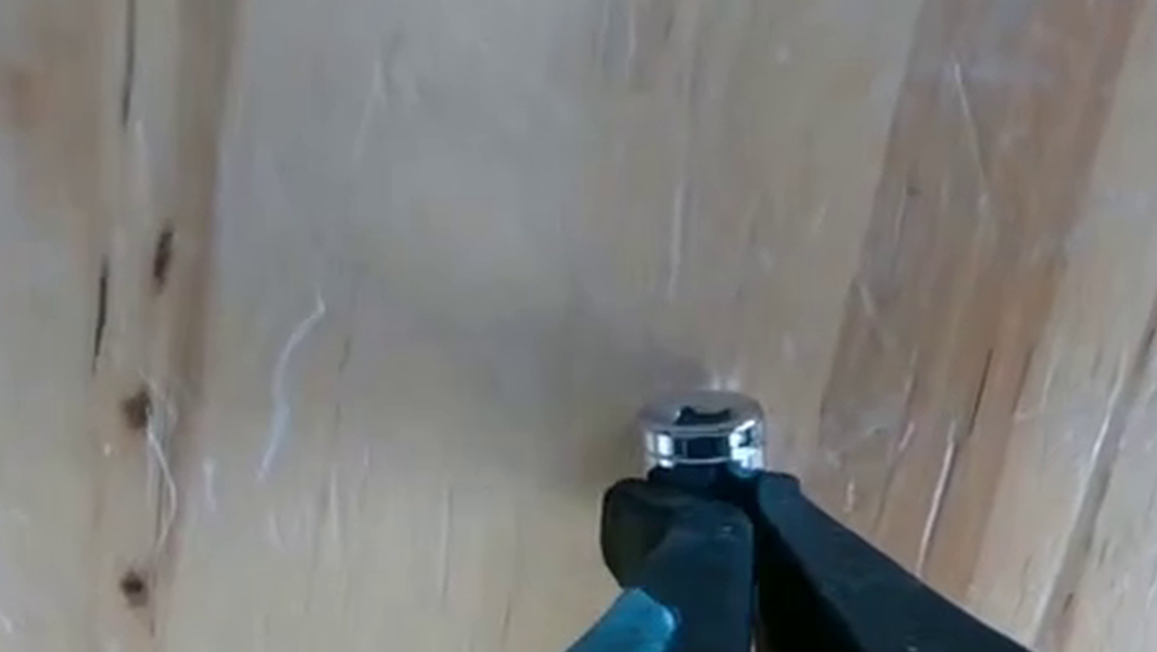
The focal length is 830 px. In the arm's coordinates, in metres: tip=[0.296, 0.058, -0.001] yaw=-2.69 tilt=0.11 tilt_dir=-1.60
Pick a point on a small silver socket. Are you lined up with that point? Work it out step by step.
Small silver socket: at (699, 432)
Going straight down, the gripper lands at: (743, 484)
Error right in the image ≈ -0.007 m
Error up in the image ≈ 0.012 m
Image right, in the arm's axes = (cos(yaw), sin(yaw)) = (cos(-2.69), sin(-2.69)) = (-0.900, -0.436)
Image up, in the arm's axes = (-sin(yaw), cos(yaw)) = (0.436, -0.900)
Move = error right · image right + error up · image up = -0.007 · (-0.900, -0.436) + 0.012 · (0.436, -0.900) = (0.012, -0.008) m
Target = tip + move = (0.296, 0.058) + (0.012, -0.008) = (0.308, 0.050) m
Distance to move = √(0.012² + (-0.008)²) = 0.014 m
Lined up (within 0.02 m)? 0.014 < 0.02, so yes
